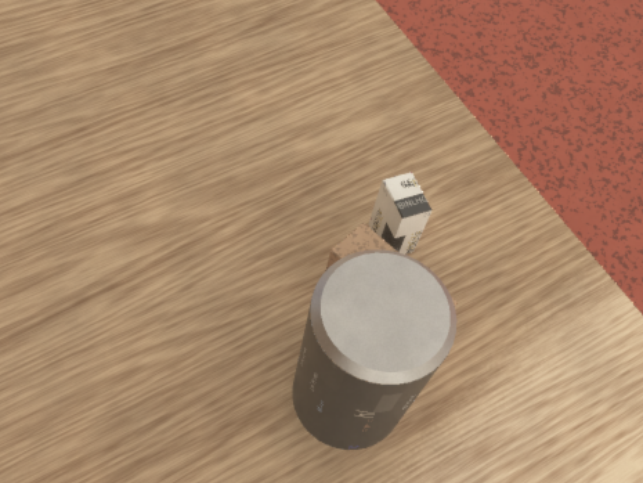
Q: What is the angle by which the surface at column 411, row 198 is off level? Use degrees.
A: 0
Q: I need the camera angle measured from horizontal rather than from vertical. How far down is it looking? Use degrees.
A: 59
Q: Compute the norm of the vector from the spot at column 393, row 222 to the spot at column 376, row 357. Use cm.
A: 15.2
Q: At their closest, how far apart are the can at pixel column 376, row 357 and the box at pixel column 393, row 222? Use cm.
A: 6.5
